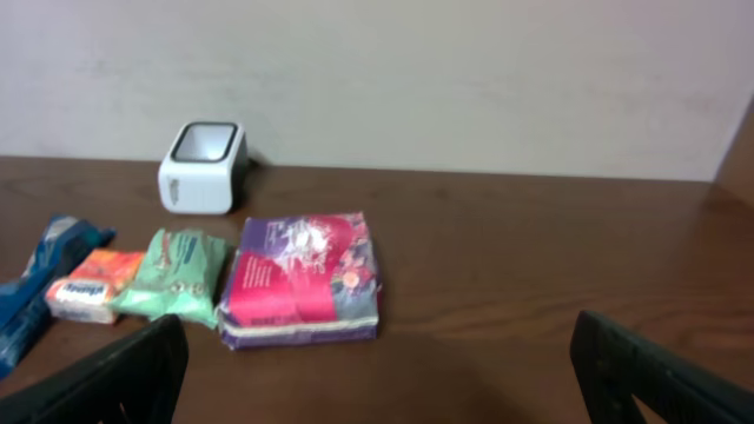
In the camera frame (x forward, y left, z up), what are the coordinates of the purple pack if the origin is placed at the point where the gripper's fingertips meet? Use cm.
19.4, 5.4, -2.5
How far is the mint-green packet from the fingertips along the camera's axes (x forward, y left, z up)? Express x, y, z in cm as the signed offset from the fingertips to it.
21.7, 16.6, -2.9
